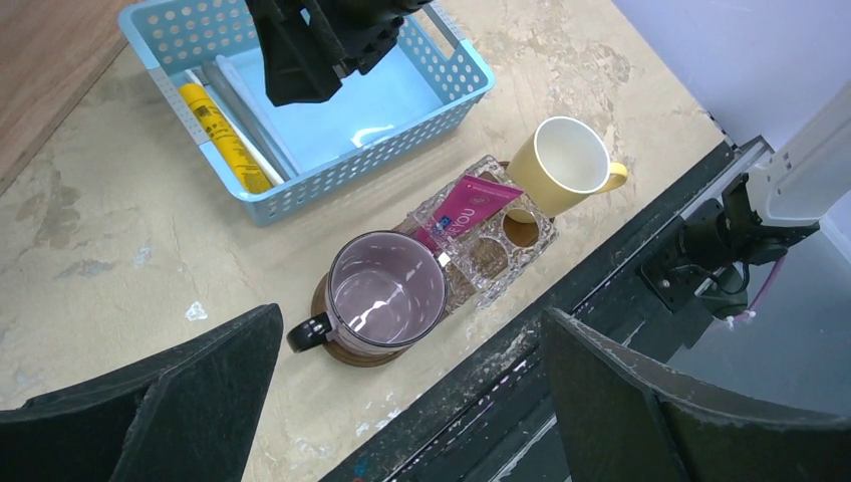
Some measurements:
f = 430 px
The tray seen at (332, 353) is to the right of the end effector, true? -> nope
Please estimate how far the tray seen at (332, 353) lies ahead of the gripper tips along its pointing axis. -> 10.5 cm
